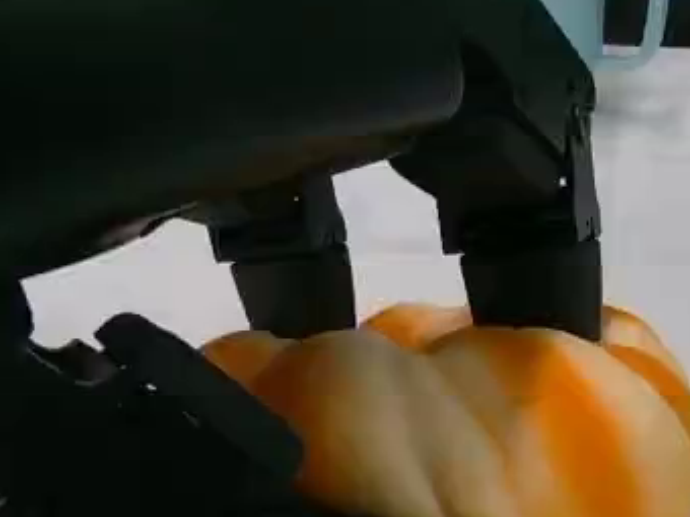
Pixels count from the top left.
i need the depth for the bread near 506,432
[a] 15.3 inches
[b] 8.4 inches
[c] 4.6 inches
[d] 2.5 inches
c

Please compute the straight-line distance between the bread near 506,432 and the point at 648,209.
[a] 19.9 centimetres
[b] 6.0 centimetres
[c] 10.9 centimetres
a

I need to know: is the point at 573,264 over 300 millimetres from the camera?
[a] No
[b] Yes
a

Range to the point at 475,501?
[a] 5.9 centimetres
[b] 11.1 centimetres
b

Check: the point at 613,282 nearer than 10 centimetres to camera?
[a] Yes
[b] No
b

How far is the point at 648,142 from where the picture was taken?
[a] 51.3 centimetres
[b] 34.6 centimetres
b

